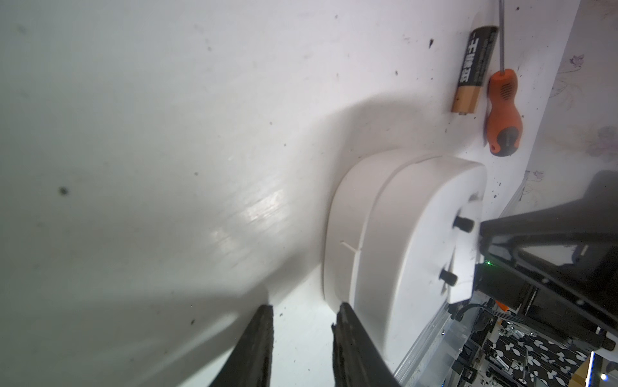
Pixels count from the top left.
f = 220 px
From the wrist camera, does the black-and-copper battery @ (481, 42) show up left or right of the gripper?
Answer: Hmm, right.
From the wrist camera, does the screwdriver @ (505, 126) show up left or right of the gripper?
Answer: Hmm, right.
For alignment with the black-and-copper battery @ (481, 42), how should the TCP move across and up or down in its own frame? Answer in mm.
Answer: You'd move 111 mm right and 105 mm up.
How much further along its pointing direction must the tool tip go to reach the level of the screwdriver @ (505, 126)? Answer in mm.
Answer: 141 mm in the pointing direction.
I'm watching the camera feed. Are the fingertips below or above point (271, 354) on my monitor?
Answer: In the shot, the fingertips are above point (271, 354).
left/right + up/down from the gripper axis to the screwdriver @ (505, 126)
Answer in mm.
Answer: The gripper should go 185 mm right and 47 mm up.
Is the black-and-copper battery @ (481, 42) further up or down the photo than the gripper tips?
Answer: The black-and-copper battery @ (481, 42) is further up in the photo.
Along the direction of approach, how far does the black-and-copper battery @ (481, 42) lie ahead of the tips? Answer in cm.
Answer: 9.8 cm forward.
